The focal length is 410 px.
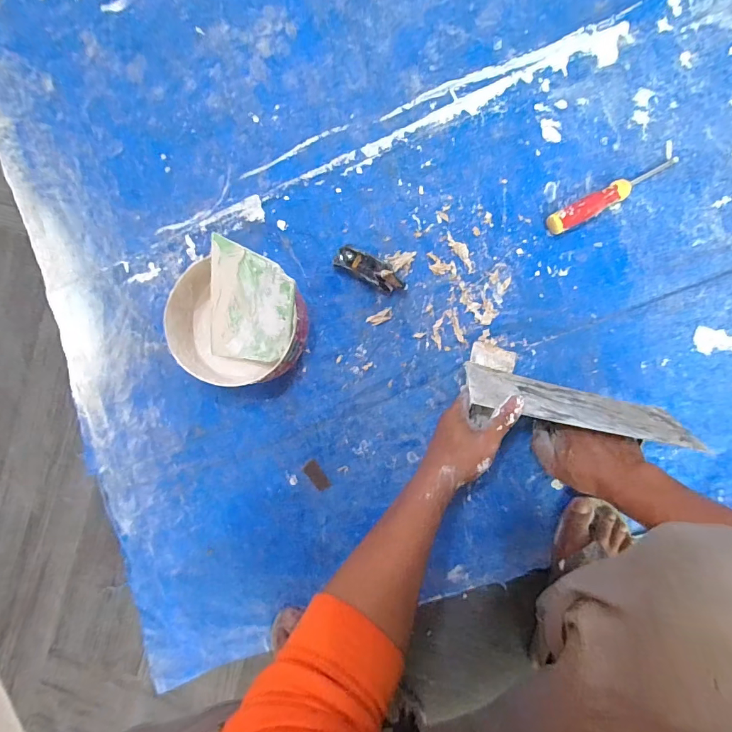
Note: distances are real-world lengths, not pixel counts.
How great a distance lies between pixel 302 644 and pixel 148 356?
461mm

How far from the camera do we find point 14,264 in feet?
2.11

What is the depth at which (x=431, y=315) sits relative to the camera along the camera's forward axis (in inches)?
22.56

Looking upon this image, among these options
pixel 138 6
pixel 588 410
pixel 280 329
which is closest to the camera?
pixel 588 410

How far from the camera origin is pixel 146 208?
611 millimetres

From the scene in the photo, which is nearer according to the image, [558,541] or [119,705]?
[558,541]

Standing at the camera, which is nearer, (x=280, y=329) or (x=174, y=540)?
(x=280, y=329)

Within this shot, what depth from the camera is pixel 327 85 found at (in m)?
0.58

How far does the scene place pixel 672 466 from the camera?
53.7 cm

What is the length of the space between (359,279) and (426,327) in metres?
0.12

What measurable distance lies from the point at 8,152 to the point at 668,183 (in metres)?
0.95

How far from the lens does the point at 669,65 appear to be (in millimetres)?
532

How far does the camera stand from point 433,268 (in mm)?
572

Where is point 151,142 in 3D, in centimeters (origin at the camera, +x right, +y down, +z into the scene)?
(-31.6, -33.0, 60.7)

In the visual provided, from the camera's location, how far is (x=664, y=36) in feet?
1.74

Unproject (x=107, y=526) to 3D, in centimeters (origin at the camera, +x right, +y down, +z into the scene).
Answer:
(-38.9, 24.1, 61.9)

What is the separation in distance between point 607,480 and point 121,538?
2.163 feet

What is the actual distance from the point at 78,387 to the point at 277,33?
0.59 meters

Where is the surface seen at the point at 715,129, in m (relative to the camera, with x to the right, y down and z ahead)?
(0.449, -0.304, 0.529)

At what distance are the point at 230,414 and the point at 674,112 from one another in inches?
28.53

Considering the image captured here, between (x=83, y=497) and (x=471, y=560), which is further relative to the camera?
(x=83, y=497)

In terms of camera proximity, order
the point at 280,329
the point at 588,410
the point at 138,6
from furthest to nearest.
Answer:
the point at 138,6
the point at 280,329
the point at 588,410

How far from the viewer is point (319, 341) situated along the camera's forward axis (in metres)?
0.59
